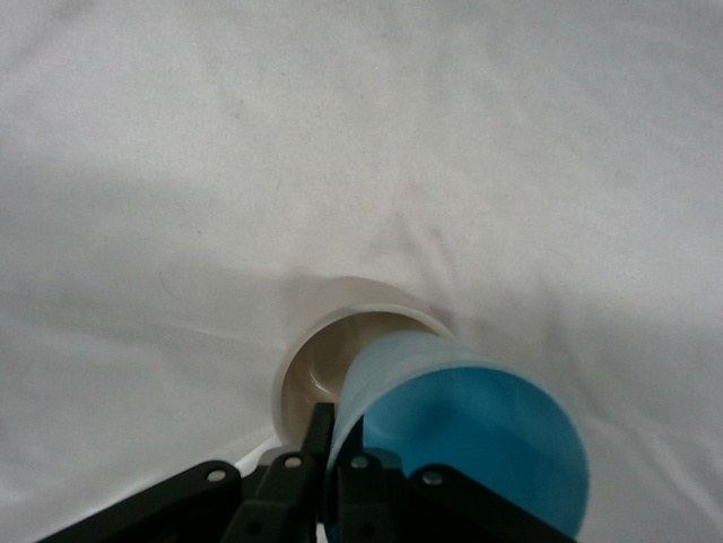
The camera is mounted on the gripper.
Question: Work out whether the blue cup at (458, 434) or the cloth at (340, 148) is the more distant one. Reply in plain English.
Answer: Seen from the camera, of the blue cup at (458, 434) and the cloth at (340, 148) the further one is the cloth.

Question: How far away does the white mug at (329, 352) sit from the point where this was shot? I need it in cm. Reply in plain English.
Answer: The camera is separated from the white mug at (329, 352) by 28.0 centimetres.

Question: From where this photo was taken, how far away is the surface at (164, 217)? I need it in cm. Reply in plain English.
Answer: The z-distance from the camera to the surface at (164, 217) is 25.6 centimetres.

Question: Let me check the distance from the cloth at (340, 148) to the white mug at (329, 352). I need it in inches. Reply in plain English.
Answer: Between the cloth at (340, 148) and the white mug at (329, 352), the distance is 5.0 inches.

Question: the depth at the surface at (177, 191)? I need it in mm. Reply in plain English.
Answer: In camera coordinates, the surface at (177, 191) has a depth of 255 millimetres.

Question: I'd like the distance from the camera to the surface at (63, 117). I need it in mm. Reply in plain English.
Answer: The camera sees the surface at (63, 117) at a depth of 240 millimetres.

